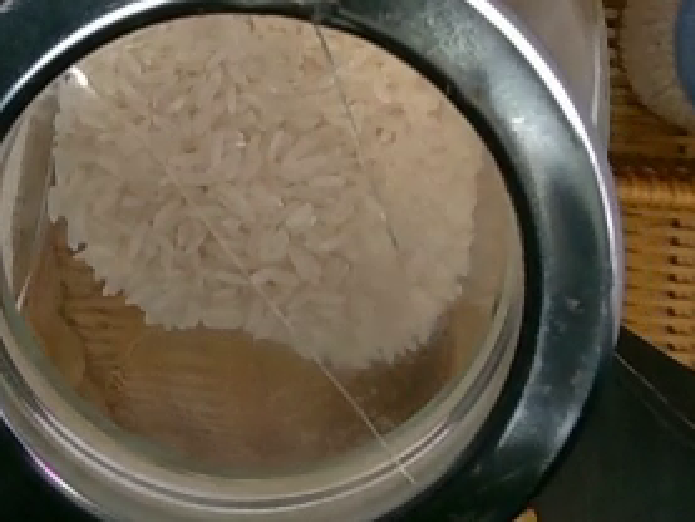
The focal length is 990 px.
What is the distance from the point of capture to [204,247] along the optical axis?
10.9 cm

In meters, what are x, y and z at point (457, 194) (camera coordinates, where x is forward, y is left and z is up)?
(0.103, -0.011, 0.007)

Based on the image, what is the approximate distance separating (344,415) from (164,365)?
0.071ft

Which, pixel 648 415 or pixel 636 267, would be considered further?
pixel 636 267

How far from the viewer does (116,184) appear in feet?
0.346

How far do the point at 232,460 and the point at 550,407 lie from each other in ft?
0.122

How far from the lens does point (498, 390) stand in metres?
0.107

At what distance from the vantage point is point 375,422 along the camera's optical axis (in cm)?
11.6

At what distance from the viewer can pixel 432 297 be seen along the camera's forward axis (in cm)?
10.9

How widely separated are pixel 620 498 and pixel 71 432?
6.0 cm

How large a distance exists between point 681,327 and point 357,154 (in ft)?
0.818

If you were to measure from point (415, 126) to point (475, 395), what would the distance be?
3.1 cm

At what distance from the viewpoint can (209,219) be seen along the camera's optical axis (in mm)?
107

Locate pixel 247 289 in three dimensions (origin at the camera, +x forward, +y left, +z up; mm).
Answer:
(111, 11, -3)

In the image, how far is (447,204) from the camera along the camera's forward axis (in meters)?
0.104

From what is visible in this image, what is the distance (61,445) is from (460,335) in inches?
1.83

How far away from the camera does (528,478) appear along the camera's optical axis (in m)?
0.110

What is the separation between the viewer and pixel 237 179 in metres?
0.105

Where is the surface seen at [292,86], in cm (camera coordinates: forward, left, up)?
(9.8, 0.6, 1.8)

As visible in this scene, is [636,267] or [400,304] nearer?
[400,304]
